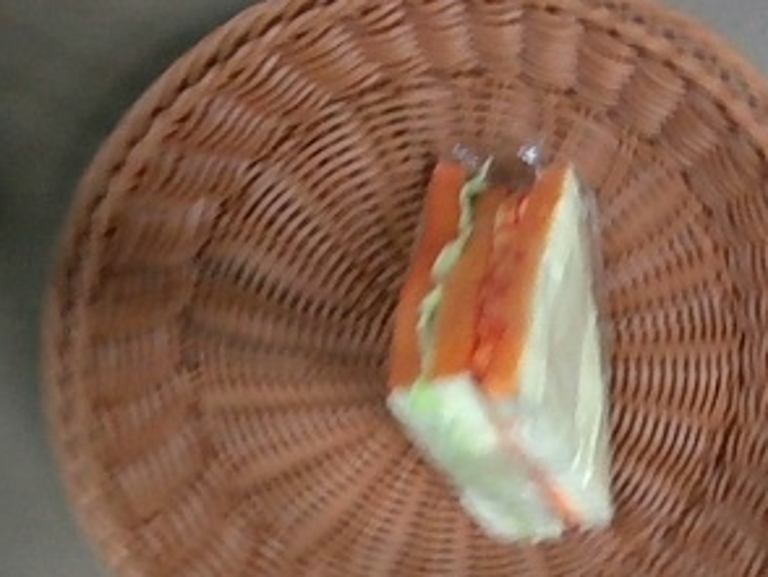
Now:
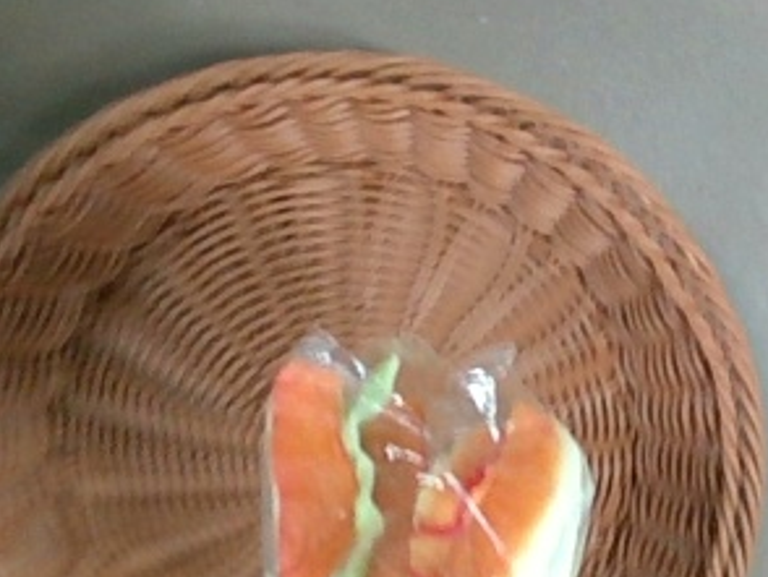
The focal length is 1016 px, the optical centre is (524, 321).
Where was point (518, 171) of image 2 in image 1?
[627, 70]
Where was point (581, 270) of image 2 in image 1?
[686, 170]
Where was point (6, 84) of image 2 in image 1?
[129, 8]
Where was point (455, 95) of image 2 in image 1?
out of view
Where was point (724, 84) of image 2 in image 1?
out of view
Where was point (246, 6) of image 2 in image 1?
out of view
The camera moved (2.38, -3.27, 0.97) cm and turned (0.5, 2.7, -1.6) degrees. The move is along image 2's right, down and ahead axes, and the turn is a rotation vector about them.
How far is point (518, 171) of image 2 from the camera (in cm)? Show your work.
Match in image 1: (627, 70)
Lens distortion: small
With the camera's turn undone = (627, 70) rotated by (-0.5, -2.7, 1.6) degrees = (585, 83)
Disparity in y = 83 - 171 = -88 px
Pixels from centre = 83 - 321 = -238 px
Depth = (focal length × move down - pixels from centre × move ahead) / disparity = (1016 × (-3.27) - (-238) × 0.97) / (-88) = (-3322.32 - (-230.86)) / (-88) = -3091.46 / (-88) = 35.1 cm
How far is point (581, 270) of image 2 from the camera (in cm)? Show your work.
Match in image 1: (686, 170)
Lens distortion: small
With the camera's turn undone = (686, 170) rotated by (-0.5, -2.7, 1.6) degrees = (641, 184)
Disparity in y = 184 - 270 = -86 px
Pixels from centre = 184 - 321 = -137 px
Depth = (focal length × move down - pixels from centre × move ahead) / disparity = (1016 × (-3.27) - (-137) × 0.97) / (-86) = (-3322.32 - (-132.89)) / (-86) = -3189.43 / (-86) = 37.1 cm
